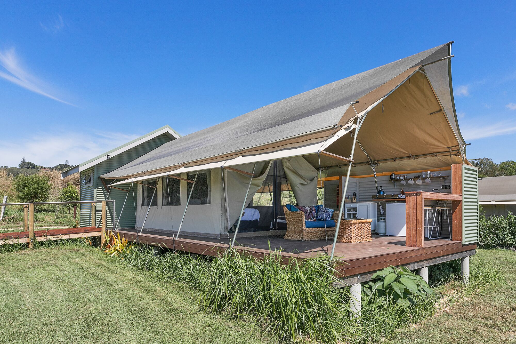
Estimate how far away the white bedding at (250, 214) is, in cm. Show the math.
Edge pixels: (241, 217), (259, 216)
Physical size ≈ 39.0 cm
Size in the image = √((259 - 241)² + (217 - 216)²) = 18 px
Focal length ≈ 330 px
Distance = focal length · physical size / size in the image = 330 · 39.0 / 18 = 715.0 cm
